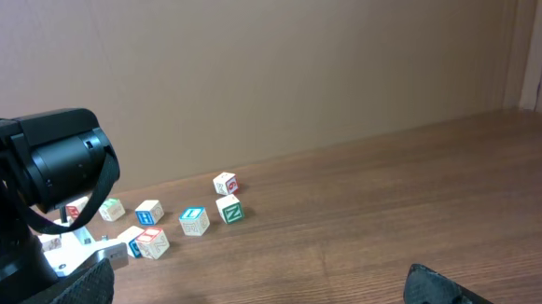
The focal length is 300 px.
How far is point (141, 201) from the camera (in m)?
0.592
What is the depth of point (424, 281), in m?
0.084
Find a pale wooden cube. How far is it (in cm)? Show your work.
Pixel: (153, 242)
Edges: (141, 253), (164, 233)
Span in the image = √((164 - 141)² + (253 - 233)²) = 30 px
Actual span ≈ 4.1 cm
Distance = focal length · actual span / span in the image = 300 · 4.1 / 30 = 41.0 cm
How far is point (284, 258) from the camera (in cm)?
36.5
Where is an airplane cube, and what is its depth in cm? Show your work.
Pixel: (194, 222)
Edges: (189, 207), (199, 235)
Span in the image = √((199 - 189)² + (235 - 207)²) = 30 px
Actual span ≈ 4.4 cm
Distance = focal length · actual span / span in the image = 300 · 4.4 / 30 = 44.0 cm
